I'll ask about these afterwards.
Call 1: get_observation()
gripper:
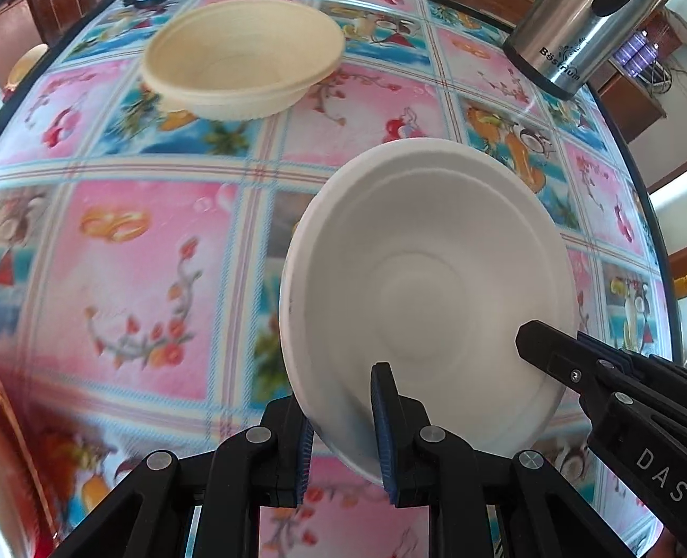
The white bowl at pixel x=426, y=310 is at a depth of 0.15 metres.
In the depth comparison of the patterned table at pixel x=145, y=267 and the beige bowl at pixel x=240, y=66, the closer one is the patterned table.
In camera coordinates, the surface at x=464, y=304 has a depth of 0.15 metres.
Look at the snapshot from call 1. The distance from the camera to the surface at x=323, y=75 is 0.17 metres.
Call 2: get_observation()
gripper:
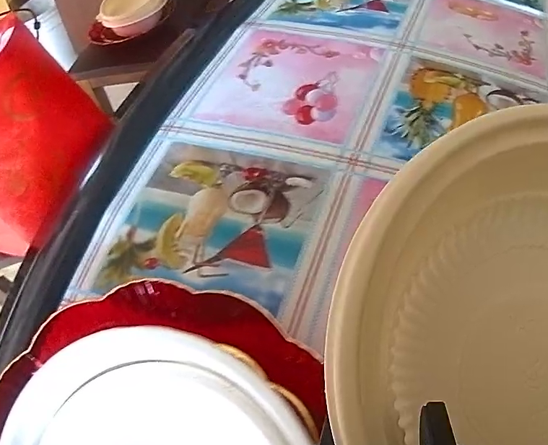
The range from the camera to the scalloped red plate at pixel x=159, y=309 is 0.21 metres.
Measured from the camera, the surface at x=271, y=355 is 0.19 metres away.
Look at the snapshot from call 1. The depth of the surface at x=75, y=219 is 0.16 metres.
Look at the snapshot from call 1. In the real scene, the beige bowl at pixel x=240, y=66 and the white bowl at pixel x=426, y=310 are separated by 0.24 metres, point to point.
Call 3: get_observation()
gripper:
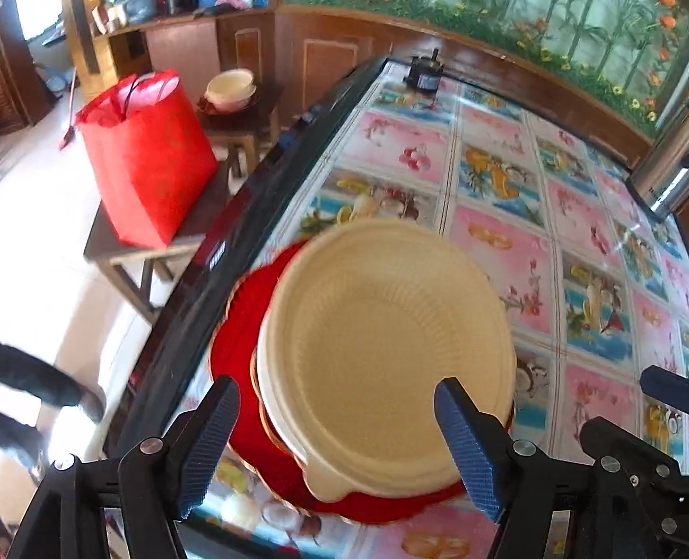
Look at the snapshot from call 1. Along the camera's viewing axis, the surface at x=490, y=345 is 0.14 metres out.
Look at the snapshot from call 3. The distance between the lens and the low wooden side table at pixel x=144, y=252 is 0.60 metres.
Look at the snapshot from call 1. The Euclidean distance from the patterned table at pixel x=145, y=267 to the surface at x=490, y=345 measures 0.19 metres.
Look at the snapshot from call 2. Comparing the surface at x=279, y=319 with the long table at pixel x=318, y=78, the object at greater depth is the long table at pixel x=318, y=78.
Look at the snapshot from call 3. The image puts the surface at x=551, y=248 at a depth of 0.33 metres.
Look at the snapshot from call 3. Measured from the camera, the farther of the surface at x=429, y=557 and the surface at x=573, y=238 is the surface at x=573, y=238.
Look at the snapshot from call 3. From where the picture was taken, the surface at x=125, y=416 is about 0.19 metres away.
